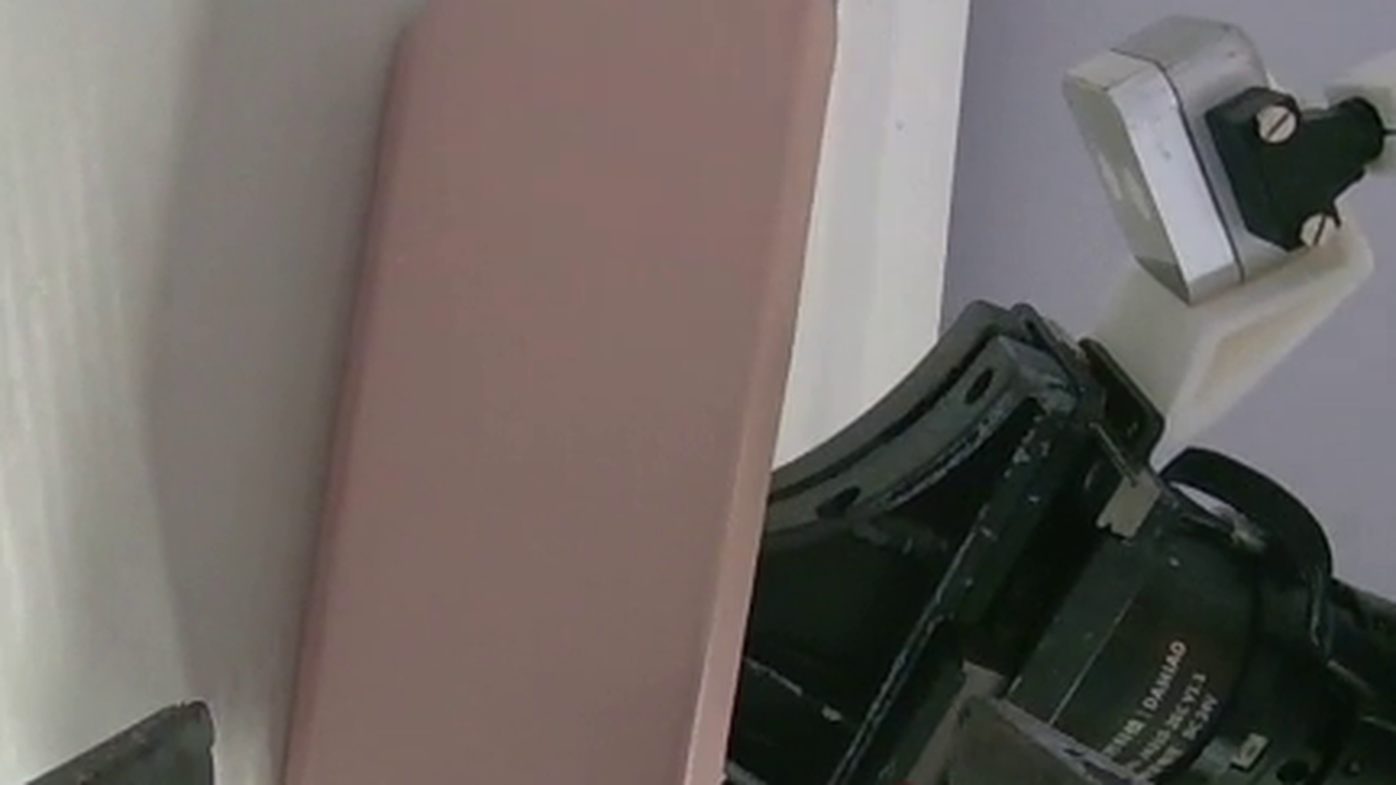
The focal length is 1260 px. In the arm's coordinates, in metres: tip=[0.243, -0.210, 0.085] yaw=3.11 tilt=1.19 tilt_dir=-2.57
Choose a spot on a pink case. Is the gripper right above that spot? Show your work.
Pink case: at (609, 95)
Spot straight below the gripper: (84, 609)
Offset right in the image ~ 0.067 m
Offset up in the image ~ 0.071 m
Image right, in the arm's axes = (cos(yaw), sin(yaw)) = (cos(3.11), sin(3.11)) = (-1.000, 0.032)
Image up, in the arm's axes = (-sin(yaw), cos(yaw)) = (-0.032, -1.000)
Move = offset right * image right + offset up * image up = 0.067 * (-1.000, 0.032) + 0.071 * (-0.032, -1.000) = (-0.069, -0.069) m
Goal = tip + move = (0.243, -0.210) + (-0.069, -0.069) = (0.174, -0.279) m
Length of the move = sqrt((-0.069)**2 + (-0.069)**2) = 0.098 m
Lined up (within 0.02 m)? 0.098 >= 0.02, so no
